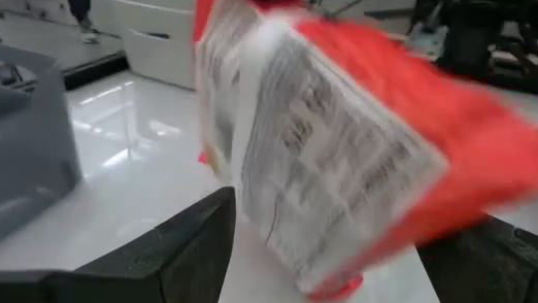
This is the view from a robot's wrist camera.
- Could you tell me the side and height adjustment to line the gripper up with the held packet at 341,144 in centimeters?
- right by 0.2cm and up by 2.8cm
